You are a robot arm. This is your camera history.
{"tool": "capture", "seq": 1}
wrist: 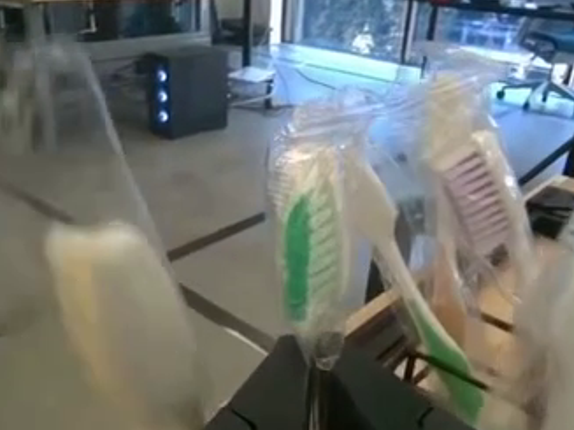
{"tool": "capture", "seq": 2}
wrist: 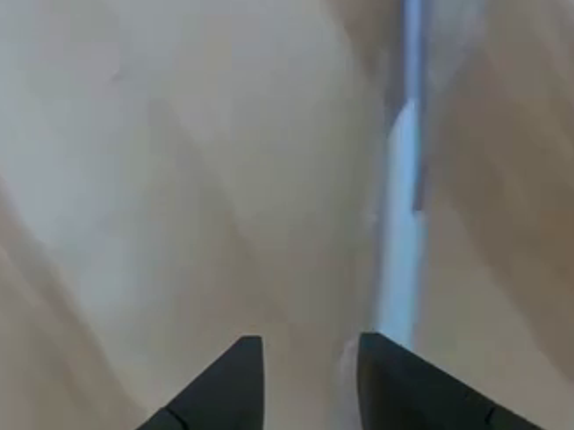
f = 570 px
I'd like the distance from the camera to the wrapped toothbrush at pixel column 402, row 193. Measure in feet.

0.4 feet

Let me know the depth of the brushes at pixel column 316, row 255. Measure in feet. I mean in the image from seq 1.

0.3 feet

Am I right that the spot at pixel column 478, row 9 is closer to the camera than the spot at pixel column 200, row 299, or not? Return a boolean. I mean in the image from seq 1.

false

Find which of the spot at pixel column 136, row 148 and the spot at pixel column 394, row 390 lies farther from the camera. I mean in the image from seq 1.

the spot at pixel column 136, row 148

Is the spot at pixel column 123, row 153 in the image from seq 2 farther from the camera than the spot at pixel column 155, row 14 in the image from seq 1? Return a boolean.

false

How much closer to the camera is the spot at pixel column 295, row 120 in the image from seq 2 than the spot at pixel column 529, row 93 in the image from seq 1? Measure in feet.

13.3 feet

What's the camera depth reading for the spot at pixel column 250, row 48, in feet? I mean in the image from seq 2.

0.4 feet

